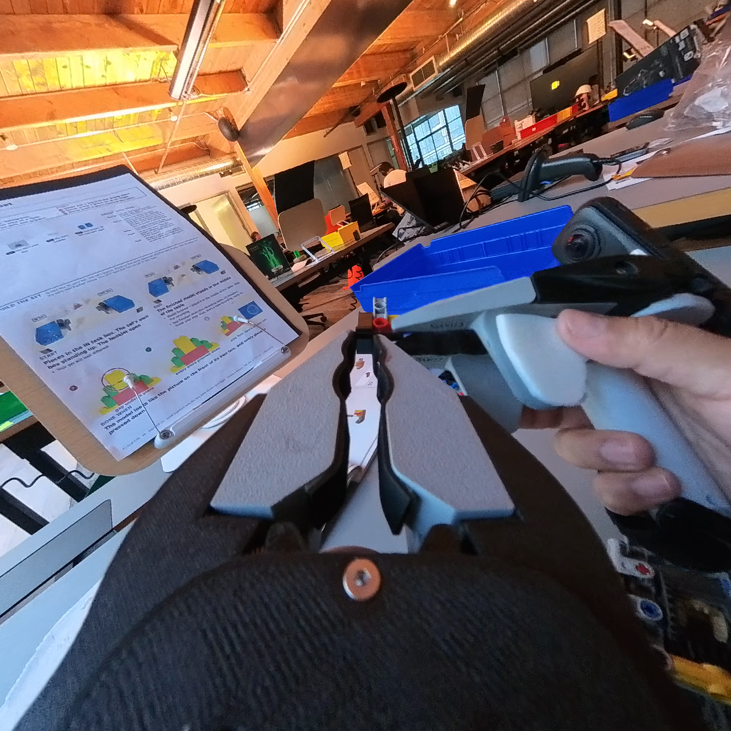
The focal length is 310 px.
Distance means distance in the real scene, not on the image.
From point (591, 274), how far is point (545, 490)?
10.9 cm

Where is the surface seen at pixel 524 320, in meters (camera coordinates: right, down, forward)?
(0.072, -0.020, 0.138)

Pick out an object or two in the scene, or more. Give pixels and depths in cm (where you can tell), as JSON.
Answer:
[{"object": "small assembly", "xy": [375, 320], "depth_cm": 16.2}, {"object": "stand", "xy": [75, 431], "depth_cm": 34.5}, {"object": "blue bin", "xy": [466, 265]}]

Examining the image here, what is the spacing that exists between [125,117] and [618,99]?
6.32 metres

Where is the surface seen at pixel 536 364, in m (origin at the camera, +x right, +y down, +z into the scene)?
(0.072, -0.001, 0.130)

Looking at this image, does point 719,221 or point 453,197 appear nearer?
point 719,221

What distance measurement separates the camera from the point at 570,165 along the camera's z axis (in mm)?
646

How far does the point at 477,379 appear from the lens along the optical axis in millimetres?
169

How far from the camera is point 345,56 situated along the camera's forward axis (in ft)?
13.51

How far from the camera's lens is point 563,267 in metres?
0.14

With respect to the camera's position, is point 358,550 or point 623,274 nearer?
point 623,274

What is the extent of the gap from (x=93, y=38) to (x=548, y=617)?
536.2 centimetres

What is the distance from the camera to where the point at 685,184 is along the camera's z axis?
16.27 inches

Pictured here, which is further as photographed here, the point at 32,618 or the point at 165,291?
the point at 165,291

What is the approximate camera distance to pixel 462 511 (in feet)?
0.21

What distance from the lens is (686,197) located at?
0.38 meters

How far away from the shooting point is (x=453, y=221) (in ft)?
2.78

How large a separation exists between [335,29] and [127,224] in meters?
5.28
